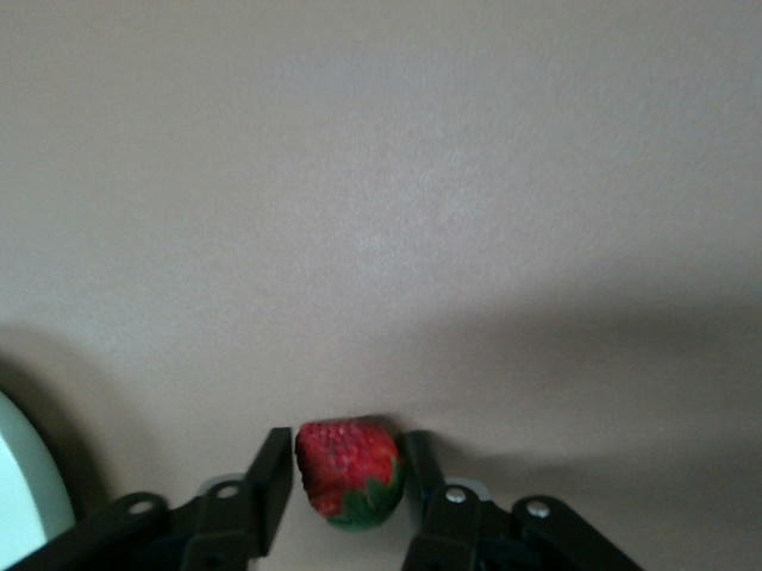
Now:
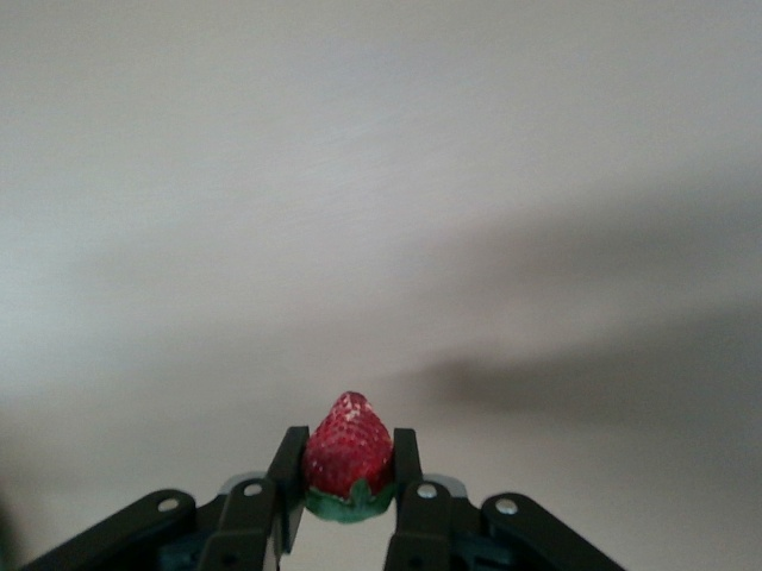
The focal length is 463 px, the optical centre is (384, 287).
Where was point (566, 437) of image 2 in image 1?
out of view
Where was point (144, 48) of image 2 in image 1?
out of view
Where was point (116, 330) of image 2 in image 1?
[320, 115]
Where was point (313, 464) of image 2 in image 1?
moved
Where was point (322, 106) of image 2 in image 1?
out of view
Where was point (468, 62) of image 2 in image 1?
out of view
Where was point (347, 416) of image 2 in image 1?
moved
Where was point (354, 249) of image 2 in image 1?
out of view
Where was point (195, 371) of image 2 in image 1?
[474, 161]
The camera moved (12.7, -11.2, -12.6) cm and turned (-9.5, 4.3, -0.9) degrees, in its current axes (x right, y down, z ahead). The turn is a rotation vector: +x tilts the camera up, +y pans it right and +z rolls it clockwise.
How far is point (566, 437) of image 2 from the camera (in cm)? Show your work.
Match in image 1: out of view, so can't triangulate
Estimated depth ≈ 22.0 cm
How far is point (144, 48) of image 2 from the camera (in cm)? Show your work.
Match in image 1: out of view, so can't triangulate
Estimated depth ≈ 23.2 cm
